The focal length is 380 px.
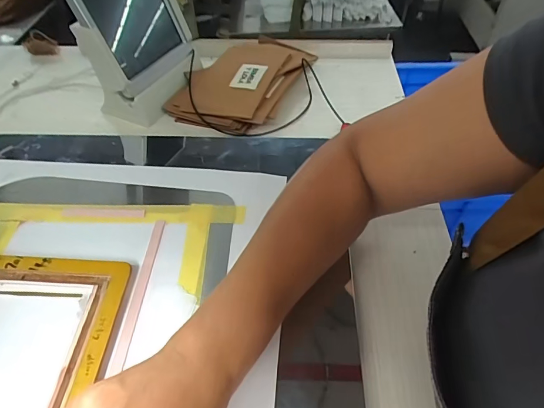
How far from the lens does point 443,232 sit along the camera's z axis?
40.8 cm

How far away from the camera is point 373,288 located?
0.372 meters

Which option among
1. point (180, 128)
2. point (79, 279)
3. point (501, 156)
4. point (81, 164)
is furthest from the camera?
point (180, 128)

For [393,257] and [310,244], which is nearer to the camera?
[310,244]

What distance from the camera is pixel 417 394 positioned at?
0.305 meters

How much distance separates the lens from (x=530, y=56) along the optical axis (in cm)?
21.5

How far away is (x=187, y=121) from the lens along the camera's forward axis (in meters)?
0.550

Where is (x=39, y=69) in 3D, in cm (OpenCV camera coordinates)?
(-41.5, -24.0, 68.4)

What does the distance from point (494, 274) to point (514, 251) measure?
0.059 ft

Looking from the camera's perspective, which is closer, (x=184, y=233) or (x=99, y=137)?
(x=184, y=233)

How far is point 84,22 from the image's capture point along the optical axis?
46.9 centimetres

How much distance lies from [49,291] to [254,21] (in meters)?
1.516

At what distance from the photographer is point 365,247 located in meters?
0.405

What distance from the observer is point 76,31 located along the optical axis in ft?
1.583

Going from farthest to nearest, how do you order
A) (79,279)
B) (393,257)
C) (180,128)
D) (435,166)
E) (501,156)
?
(180,128), (393,257), (79,279), (435,166), (501,156)

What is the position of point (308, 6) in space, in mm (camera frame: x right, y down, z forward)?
(140, -767, 1489)

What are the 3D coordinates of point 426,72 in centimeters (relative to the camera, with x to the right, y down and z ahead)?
(29.7, -25.2, 73.6)

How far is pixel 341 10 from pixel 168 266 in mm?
1436

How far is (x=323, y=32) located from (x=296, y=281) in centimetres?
146.5

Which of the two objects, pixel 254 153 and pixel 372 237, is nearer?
pixel 372 237

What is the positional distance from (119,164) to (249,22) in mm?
1363

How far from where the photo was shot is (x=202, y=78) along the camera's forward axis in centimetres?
58.7

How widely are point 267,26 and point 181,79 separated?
3.792 ft
